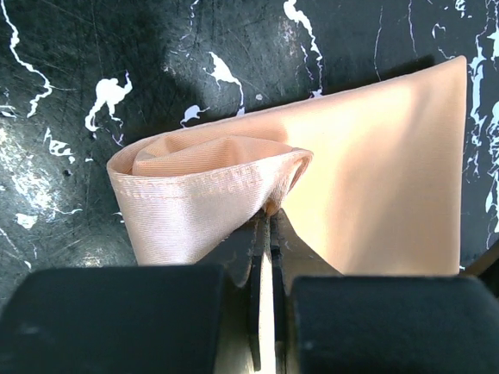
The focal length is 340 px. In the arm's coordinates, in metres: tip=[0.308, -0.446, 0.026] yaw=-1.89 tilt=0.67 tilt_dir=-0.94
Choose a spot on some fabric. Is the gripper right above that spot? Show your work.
Fabric: at (373, 205)
Spot straight below the gripper: (261, 204)
Offset right in the picture ≈ 0.066 m
Offset up in the picture ≈ -0.011 m
Picture right, in the arm's axes = (cos(yaw), sin(yaw)) = (cos(-1.89), sin(-1.89)) = (-0.314, -0.949)
Picture up, in the arm's axes = (-sin(yaw), cos(yaw)) = (0.949, -0.314)
Move = offset right × picture right + offset up × picture up = 0.066 × (-0.314, -0.949) + (-0.011) × (0.949, -0.314) = (-0.031, -0.059) m
New position = tip + move = (0.308, -0.446) + (-0.031, -0.059) = (0.277, -0.505) m
Length of the move = √((-0.031)² + (-0.059)²) = 0.067 m
Lined up (within 0.02 m)? 0.067 ≥ 0.02, so no
